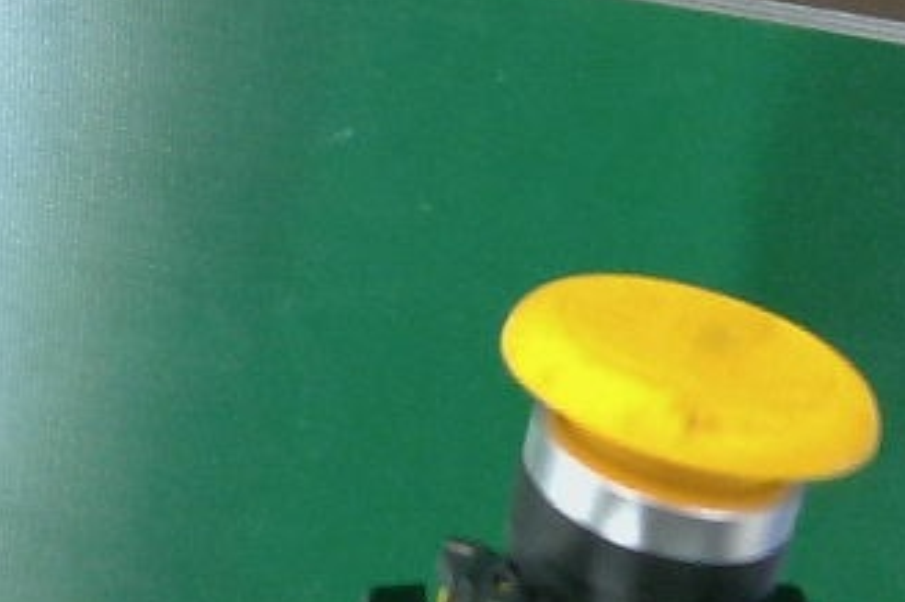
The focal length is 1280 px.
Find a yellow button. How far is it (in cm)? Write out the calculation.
Position in the image: (696, 399)
Endpoints: (504, 335), (871, 457)
Size in the image = √((871 - 504)² + (457 - 335)²) = 387 px
Actual size ≈ 4.5 cm
Depth = focal length · actual size / size in the image = 1280 · 4.5 / 387 = 14.9 cm
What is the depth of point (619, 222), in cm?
22.1
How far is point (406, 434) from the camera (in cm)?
23.3
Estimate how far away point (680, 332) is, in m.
0.16
